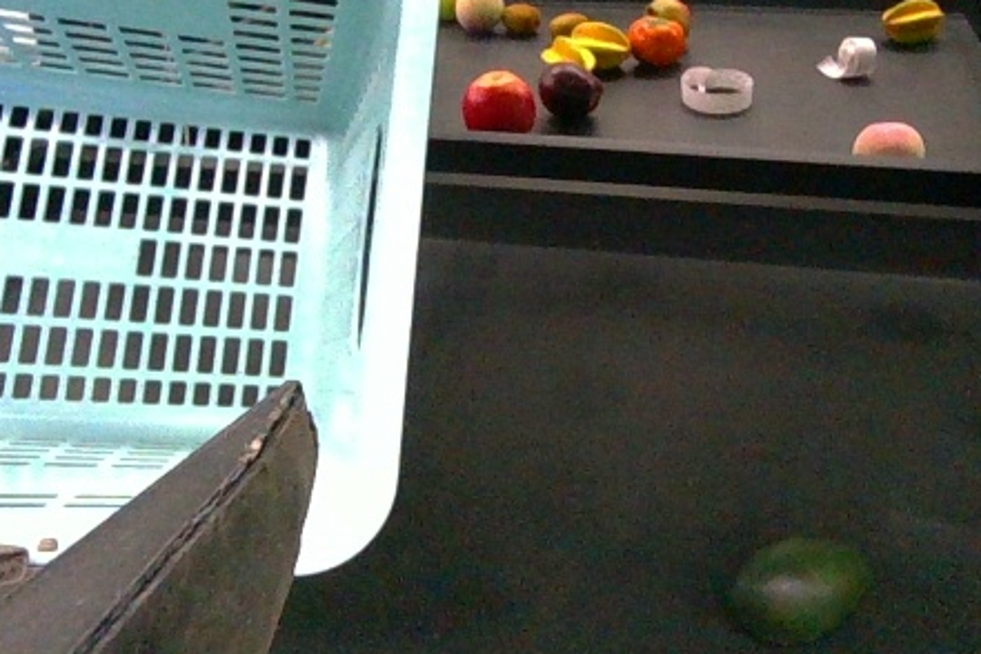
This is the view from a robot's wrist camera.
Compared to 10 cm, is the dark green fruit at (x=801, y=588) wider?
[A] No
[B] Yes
[A]

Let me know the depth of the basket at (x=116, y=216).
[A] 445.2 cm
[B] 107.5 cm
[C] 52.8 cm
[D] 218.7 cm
[C]

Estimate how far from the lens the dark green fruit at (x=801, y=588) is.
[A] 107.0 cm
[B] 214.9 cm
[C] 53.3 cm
[C]

